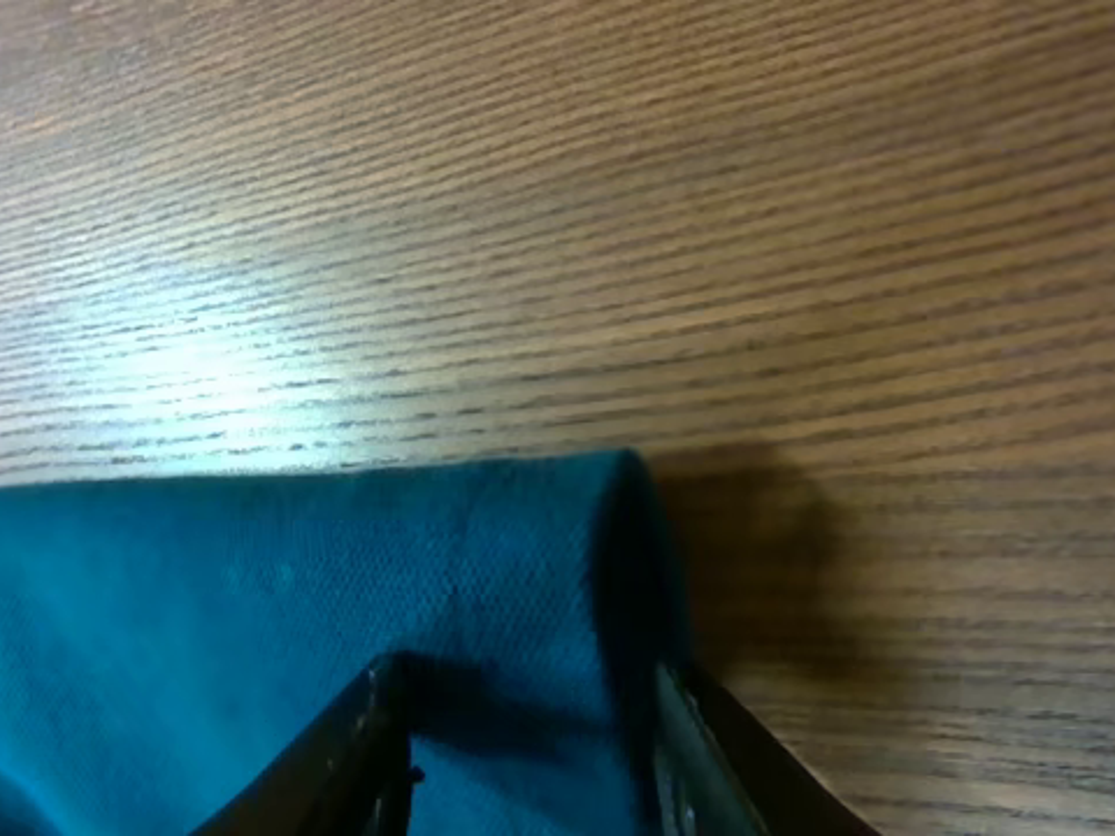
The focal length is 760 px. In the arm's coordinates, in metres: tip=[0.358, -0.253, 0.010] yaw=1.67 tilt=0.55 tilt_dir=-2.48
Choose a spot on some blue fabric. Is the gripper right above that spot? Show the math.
Blue fabric: at (87, 639)
Spot straight below the gripper: (546, 692)
Offset right in the image ≈ -0.085 m
Offset up in the image ≈ -0.002 m
Image right, in the arm's axes = (cos(yaw), sin(yaw)) = (cos(1.67), sin(1.67)) = (-0.099, 0.995)
Image up, in the arm's axes = (-sin(yaw), cos(yaw)) = (-0.995, -0.099)
Move = offset right × image right + offset up × image up = -0.085 × (-0.099, 0.995) + (-0.002) × (-0.995, -0.099) = (0.010, -0.084) m
Target = tip + move = (0.358, -0.253) + (0.010, -0.084) = (0.368, -0.337) m
Length of the move = √(0.010² + (-0.084)²) = 0.085 m
Lined up (within 0.02 m)? 0.085 ≥ 0.02, so no
